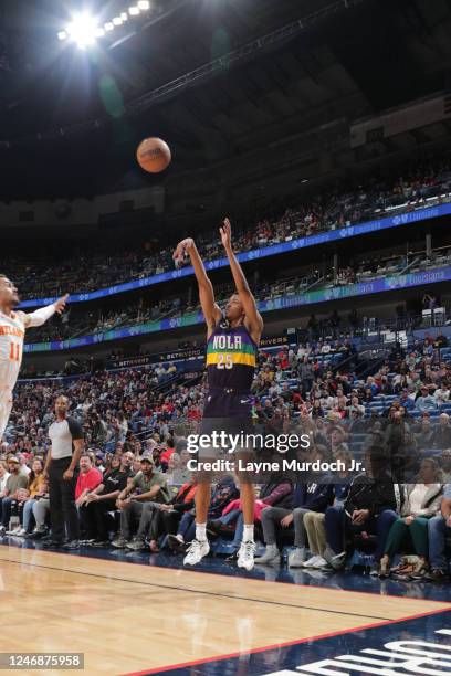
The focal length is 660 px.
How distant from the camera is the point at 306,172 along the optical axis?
2948 centimetres

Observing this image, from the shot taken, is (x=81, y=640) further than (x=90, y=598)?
No

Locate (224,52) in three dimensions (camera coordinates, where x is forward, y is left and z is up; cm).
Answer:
(2500, 2, 1078)

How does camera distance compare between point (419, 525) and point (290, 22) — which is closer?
point (419, 525)

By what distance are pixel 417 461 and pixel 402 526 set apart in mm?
846

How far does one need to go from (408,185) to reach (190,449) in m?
18.3

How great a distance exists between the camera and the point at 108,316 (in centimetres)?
3406

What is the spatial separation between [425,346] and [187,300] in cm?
1570

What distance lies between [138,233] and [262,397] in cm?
1919

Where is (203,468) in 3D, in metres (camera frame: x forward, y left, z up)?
(5.59, 0.18, -1.10)

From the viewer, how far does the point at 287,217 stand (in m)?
27.6

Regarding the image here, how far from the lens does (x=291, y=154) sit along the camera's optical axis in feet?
97.9

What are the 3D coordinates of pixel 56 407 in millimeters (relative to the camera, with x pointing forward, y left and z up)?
(7980, 2030, -832)

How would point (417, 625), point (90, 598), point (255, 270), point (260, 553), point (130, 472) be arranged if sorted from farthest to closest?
1. point (255, 270)
2. point (130, 472)
3. point (260, 553)
4. point (90, 598)
5. point (417, 625)

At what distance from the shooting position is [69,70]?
2800 cm

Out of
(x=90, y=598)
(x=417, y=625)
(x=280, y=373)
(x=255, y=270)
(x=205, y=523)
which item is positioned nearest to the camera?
(x=417, y=625)

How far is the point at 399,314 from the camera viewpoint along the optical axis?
23281mm

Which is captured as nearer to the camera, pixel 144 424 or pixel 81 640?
pixel 81 640

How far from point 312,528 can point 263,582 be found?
48.6 inches

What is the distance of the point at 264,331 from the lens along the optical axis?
92.7ft

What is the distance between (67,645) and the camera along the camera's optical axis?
3.11 metres

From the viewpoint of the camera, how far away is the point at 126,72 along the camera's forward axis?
1083 inches

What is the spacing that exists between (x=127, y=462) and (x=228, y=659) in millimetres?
6631
